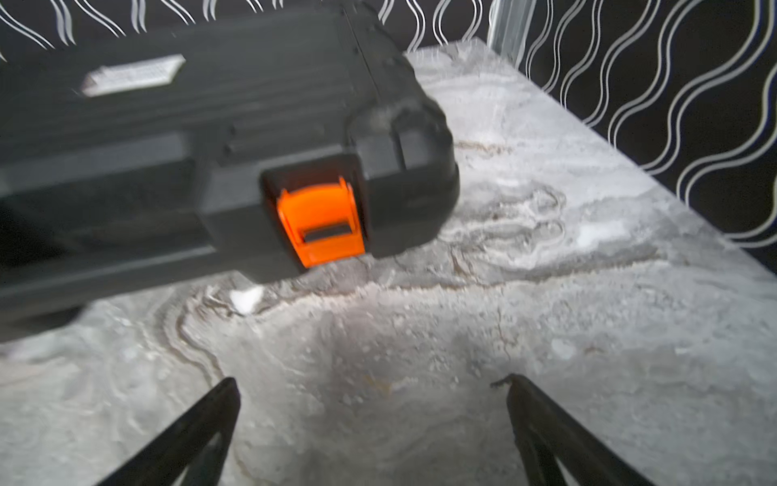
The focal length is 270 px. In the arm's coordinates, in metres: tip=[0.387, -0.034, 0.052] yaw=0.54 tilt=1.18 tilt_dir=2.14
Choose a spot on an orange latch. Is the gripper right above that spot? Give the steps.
Orange latch: at (319, 222)
Where the gripper would land: (386, 417)
Offset right in the image ≈ -0.030 m
Offset up in the image ≈ 0.071 m
Image right, in the arm's axes = (cos(yaw), sin(yaw)) = (cos(0.54), sin(0.54)) = (0.858, 0.514)
Image up, in the arm's axes = (-sin(yaw), cos(yaw)) = (-0.514, 0.858)
Move = offset right × image right + offset up × image up = -0.030 × (0.858, 0.514) + 0.071 × (-0.514, 0.858) = (-0.062, 0.045) m
Target = tip + move = (0.387, -0.034) + (-0.062, 0.045) = (0.325, 0.011) m
Distance to move = √((-0.062)² + 0.045²) = 0.077 m
Lined up (within 0.02 m)? 0.077 ≥ 0.02, so no
